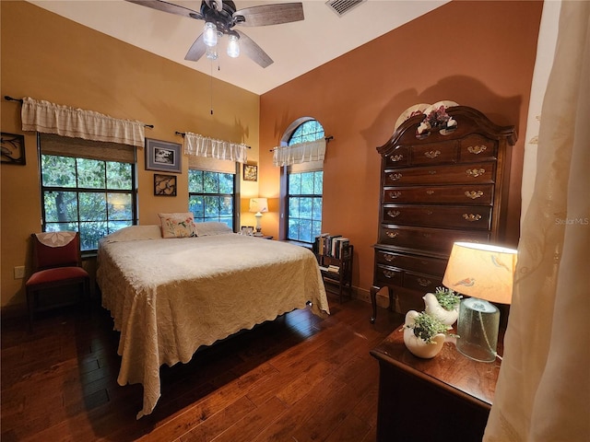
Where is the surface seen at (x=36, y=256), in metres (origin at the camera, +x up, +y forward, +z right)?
(-0.38, 2.61, -2.75)

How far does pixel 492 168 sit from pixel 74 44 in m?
4.49

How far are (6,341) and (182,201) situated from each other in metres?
2.28

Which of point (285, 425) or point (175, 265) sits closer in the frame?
point (285, 425)

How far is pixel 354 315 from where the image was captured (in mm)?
2797

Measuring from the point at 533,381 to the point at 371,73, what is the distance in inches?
135

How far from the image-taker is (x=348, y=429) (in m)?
1.42

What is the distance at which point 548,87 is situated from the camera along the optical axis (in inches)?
17.2

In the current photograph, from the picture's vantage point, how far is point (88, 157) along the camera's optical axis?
3033 millimetres

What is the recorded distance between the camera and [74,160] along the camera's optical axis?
9.78 ft

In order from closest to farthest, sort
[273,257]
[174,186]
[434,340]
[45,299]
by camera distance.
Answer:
[434,340], [273,257], [45,299], [174,186]

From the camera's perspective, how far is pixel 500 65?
220 cm

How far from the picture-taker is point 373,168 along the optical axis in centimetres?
308

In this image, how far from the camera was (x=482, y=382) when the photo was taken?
2.89ft

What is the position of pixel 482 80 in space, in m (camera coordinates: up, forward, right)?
(1.31, 2.30, 1.75)

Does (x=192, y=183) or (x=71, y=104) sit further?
(x=192, y=183)

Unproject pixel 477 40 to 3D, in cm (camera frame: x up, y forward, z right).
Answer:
(171, 231, 172)

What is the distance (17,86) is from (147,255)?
2.38 metres

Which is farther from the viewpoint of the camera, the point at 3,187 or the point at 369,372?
the point at 3,187

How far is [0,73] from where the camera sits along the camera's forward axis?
2.48 meters

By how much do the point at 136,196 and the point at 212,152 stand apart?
1308 mm

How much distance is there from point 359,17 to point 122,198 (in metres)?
3.67

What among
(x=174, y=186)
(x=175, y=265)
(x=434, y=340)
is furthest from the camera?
(x=174, y=186)
